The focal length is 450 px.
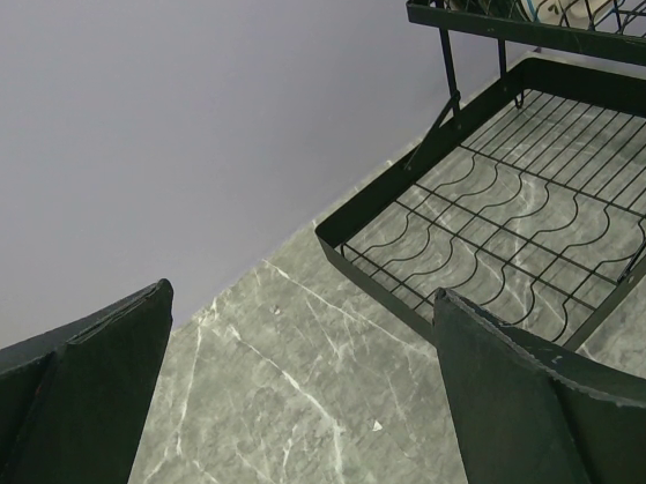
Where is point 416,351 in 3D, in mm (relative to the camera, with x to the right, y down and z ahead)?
(99, 116, 480)

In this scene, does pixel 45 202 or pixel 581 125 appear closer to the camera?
pixel 45 202

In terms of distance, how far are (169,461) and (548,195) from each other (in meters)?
0.526

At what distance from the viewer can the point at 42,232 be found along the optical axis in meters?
0.466

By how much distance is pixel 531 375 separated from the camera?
0.081 meters

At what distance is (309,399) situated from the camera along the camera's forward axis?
484mm

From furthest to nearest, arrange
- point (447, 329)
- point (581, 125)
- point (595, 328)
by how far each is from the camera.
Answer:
point (581, 125)
point (595, 328)
point (447, 329)

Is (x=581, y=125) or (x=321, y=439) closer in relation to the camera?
(x=321, y=439)

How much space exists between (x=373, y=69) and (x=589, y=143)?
0.290 metres

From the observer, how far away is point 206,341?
580 mm

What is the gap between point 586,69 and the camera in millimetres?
574

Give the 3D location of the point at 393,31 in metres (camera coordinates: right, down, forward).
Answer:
(0.092, -0.275, 0.590)

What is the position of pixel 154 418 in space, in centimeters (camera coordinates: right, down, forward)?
(-20.0, 20.9, 53.1)

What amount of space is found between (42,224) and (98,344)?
0.435 metres

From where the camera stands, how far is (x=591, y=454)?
0.063m

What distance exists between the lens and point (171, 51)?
453 millimetres

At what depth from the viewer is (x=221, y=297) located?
0.622 meters

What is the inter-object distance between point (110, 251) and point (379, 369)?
331 millimetres

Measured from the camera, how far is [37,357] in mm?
83

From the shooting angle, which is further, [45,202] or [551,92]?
[551,92]

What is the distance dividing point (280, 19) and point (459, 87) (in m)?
0.330

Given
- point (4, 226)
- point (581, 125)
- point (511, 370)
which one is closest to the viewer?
point (511, 370)

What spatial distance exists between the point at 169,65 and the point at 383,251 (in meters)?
0.316
